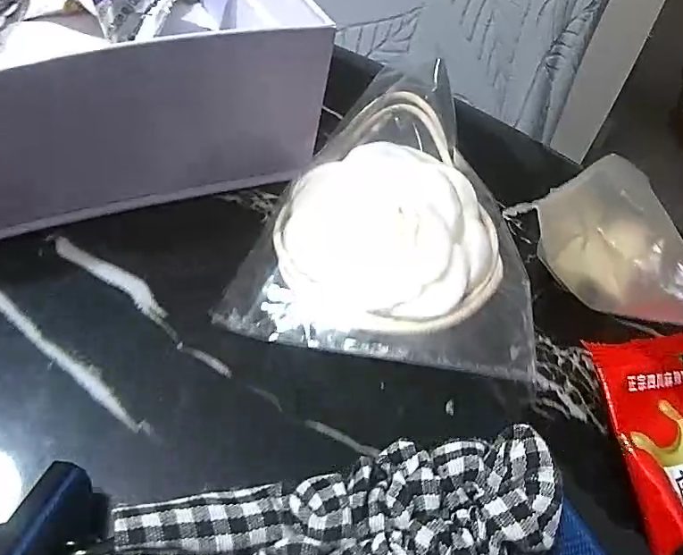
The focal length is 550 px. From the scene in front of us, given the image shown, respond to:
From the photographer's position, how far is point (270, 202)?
0.182m

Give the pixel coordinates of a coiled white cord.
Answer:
[391,243]

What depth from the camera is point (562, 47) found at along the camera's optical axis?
425mm

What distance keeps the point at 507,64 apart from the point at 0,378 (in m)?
0.451

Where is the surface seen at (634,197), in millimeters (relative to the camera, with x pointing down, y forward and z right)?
(-24, 141, 84)

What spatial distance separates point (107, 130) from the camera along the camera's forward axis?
0.143 metres

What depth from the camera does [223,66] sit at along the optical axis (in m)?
0.145

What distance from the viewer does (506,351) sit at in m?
0.143

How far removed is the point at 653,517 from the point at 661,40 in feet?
8.169

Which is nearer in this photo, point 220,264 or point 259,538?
point 259,538

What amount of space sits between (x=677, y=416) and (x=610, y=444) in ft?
0.075

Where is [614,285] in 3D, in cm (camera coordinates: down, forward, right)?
(0.1, 14.1, 7.7)

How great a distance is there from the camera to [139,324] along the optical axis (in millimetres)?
142

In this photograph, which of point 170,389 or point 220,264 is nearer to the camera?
point 170,389

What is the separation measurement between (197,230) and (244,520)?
0.102 meters

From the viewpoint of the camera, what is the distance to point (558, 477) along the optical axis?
9.6 centimetres

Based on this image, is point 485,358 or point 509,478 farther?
point 485,358

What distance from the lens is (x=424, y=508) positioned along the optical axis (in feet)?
0.302
